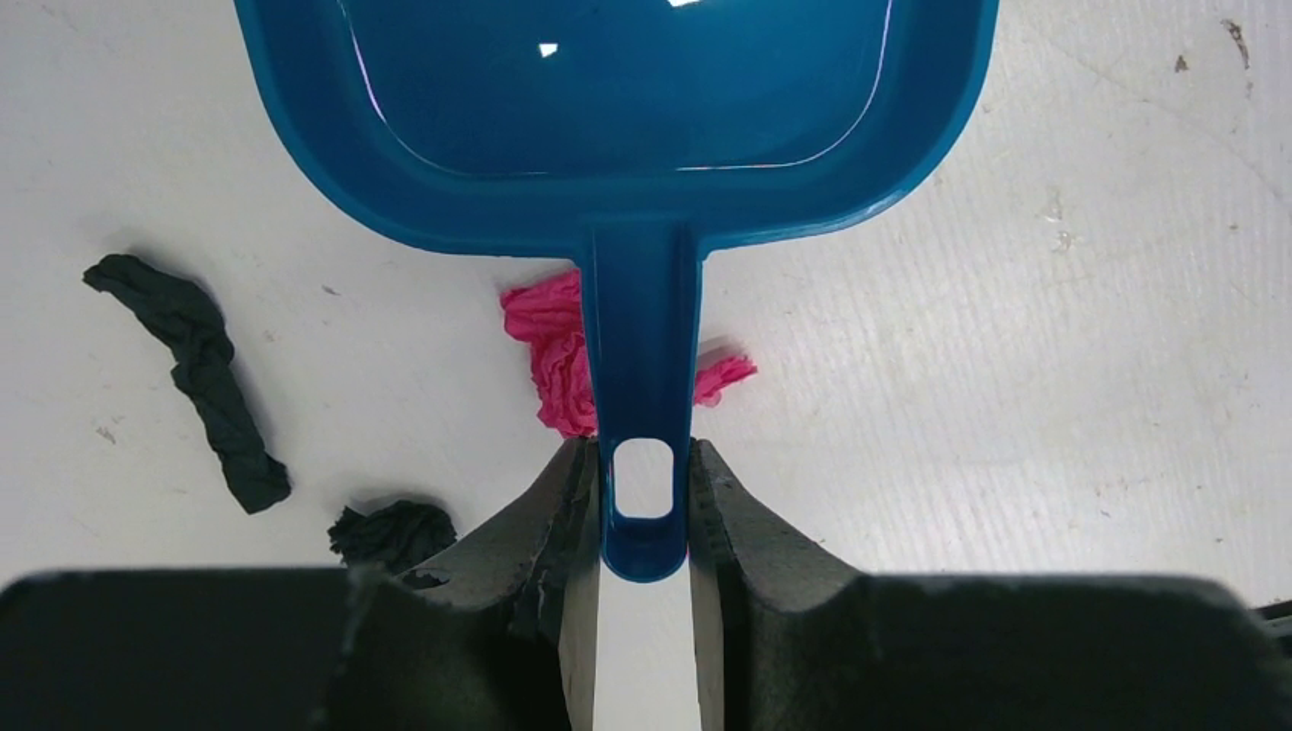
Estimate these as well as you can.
<question>Width of the handle please. In m, please.</question>
<answer>About 0.017 meters</answer>
<question>Kindly provide the distance between the handle located at <639, 267> and the blue dustpan located at <620, 136>. In m, please.</question>
<answer>About 0.030 meters</answer>
<question>From the camera, how far is the blue dustpan in m?</question>
<answer>About 0.121 meters</answer>
<question>If I'm looking through this camera, how far away is the handle in m?</question>
<answer>About 0.109 meters</answer>
